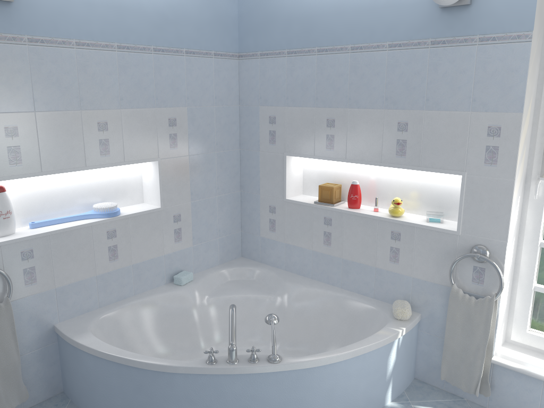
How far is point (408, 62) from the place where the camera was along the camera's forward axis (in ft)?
8.72

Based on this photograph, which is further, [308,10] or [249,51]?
[249,51]

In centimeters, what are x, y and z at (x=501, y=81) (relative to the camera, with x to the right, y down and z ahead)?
(115, -62, 236)

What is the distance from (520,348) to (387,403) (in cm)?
83

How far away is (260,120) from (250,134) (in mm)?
153

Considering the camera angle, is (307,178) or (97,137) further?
(307,178)

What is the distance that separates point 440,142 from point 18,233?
2391 millimetres

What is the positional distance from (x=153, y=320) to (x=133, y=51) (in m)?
1.71

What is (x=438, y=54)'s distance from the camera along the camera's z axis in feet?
8.34

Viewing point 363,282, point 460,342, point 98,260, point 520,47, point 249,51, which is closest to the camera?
point 520,47

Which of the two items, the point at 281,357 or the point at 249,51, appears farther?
the point at 249,51

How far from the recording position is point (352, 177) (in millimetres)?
3260

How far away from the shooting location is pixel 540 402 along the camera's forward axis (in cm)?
251

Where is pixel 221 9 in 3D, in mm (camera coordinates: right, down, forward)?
(-354, -1373, 3323)

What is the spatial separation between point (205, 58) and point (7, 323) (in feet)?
6.73

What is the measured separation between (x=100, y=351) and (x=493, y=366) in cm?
215

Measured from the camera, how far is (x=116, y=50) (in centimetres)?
277

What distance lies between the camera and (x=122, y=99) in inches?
112

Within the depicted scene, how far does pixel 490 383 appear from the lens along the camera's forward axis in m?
2.67

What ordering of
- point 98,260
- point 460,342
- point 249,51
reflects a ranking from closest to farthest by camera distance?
point 460,342, point 98,260, point 249,51

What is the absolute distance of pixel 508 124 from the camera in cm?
237

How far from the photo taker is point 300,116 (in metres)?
3.22

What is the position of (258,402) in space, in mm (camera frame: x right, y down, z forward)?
(-69, 1011, 2394)
